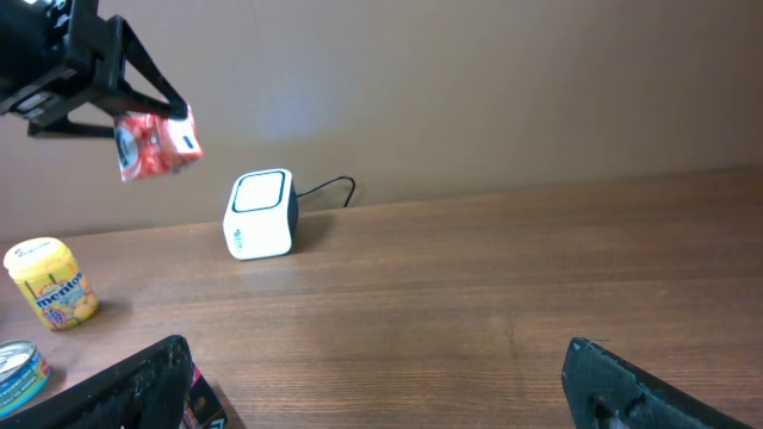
How far forward must the end effector still travel before its fingertips draw even with the can at pixel [25, 370] in inches? A rough figure will do.
Answer:
About 7 inches.
How far to the left or right of where the gripper is pointing is the can at pixel [25, 370] in inches? A rough figure will do.
Answer:
Left by 13 inches.
Looking at the wrist camera feed, what's the up/down separation between the can at pixel [25, 370] and the gripper's pointing line in inches? A rough figure will do.
Answer:
Down by 8 inches.
